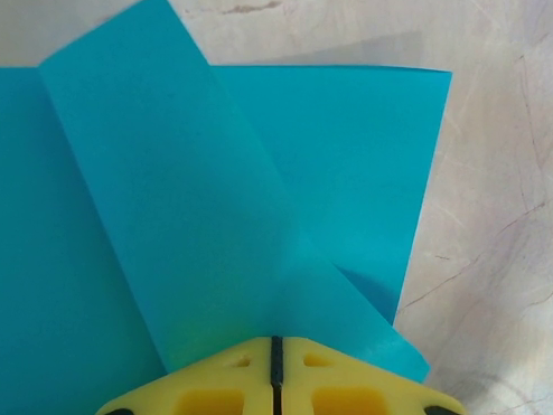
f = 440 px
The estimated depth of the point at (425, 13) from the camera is 9 cm.
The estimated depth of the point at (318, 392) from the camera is 7 cm.
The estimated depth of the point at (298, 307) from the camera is 9 cm.
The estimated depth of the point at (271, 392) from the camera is 7 cm.
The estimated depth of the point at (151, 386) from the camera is 7 cm.
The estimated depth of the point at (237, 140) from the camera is 7 cm.
